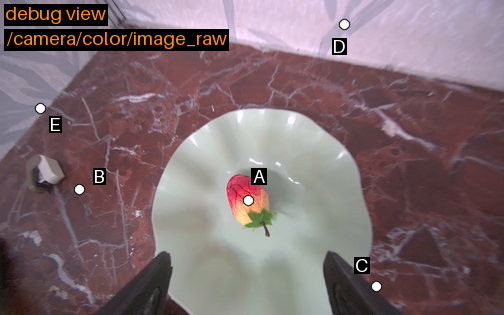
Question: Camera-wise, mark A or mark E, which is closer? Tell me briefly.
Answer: That would be mark A.

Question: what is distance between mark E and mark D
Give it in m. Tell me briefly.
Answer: Roughly 0.728 metres in a straight line.

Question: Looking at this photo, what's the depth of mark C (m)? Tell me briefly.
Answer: It's roughly 0.194 metres from the lens.

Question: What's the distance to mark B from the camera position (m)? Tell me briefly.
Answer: Approximately 0.313 metres.

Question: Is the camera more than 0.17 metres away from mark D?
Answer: yes

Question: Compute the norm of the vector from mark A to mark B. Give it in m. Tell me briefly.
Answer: Roughly 0.316 metres in a straight line.

